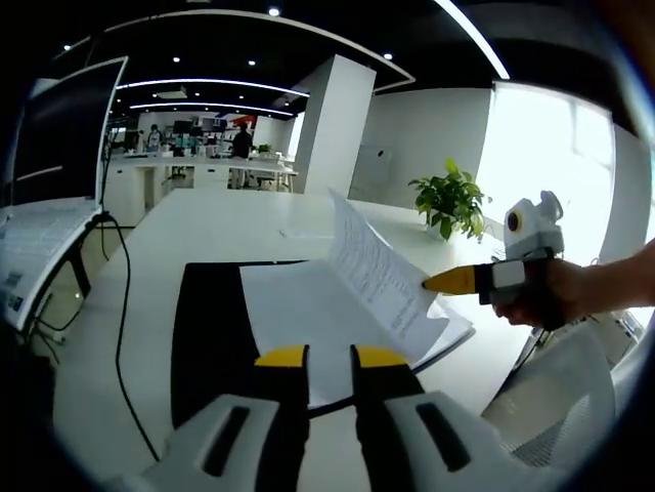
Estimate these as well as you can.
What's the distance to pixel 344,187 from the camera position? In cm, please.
316.6 cm.
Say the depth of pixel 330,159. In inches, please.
112.3 in.
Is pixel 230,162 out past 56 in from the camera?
Yes.
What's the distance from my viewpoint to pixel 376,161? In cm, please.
334.7 cm.
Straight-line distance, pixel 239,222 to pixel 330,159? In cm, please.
253.5 cm.
